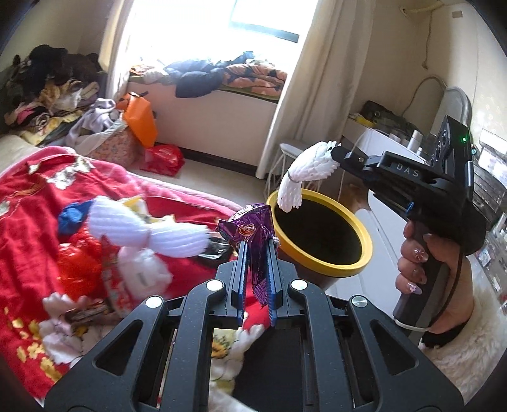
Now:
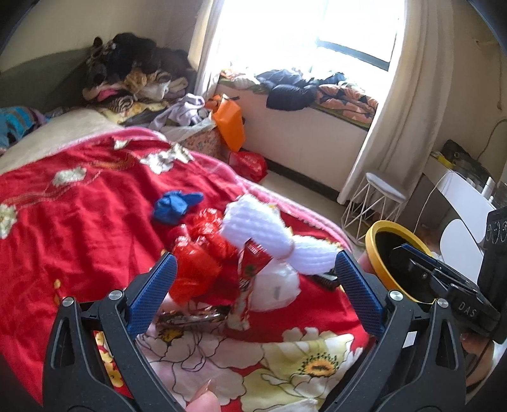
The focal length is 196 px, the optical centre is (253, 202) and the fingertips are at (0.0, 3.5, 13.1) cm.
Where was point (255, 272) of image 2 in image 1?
[112, 262]
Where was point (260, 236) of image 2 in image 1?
[114, 230]
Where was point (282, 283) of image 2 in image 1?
[142, 269]
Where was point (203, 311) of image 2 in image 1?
[97, 304]
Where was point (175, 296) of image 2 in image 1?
[70, 296]
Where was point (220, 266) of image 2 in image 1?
[99, 262]
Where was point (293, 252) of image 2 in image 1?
[150, 238]
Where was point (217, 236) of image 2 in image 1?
[93, 236]
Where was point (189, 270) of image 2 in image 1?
[73, 271]
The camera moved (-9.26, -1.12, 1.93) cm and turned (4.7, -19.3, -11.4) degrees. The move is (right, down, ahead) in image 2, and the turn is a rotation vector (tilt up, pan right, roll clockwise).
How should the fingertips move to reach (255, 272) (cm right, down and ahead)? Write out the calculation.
In image 1: (112, 262)
Lens distortion: too large to triangulate
Depth ~ 15.3 cm
Right of the camera ~ 0.2 cm
Down from the camera ~ 5.7 cm
Offset = (right, down, depth) - fingertips = (0.2, 5.7, 15.3) - (0.0, 3.5, 13.1) = (0.2, 2.2, 2.2) cm
Between the fingers? no
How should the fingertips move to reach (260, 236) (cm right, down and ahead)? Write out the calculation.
In image 1: (114, 230)
Lens distortion: too large to triangulate
Depth ~ 17.6 cm
Right of the camera = (x - centre x) * depth / focal length = (260 - 253) * 17.6 / 196 = 0.6 cm
Down from the camera = (y - centre y) * depth / focal length = (236 - 202) * 17.6 / 196 = 3.1 cm
Offset = (right, down, depth) - fingertips = (0.6, 3.1, 17.6) - (0.0, 3.5, 13.1) = (0.6, -0.4, 4.5) cm
Between the fingers? no
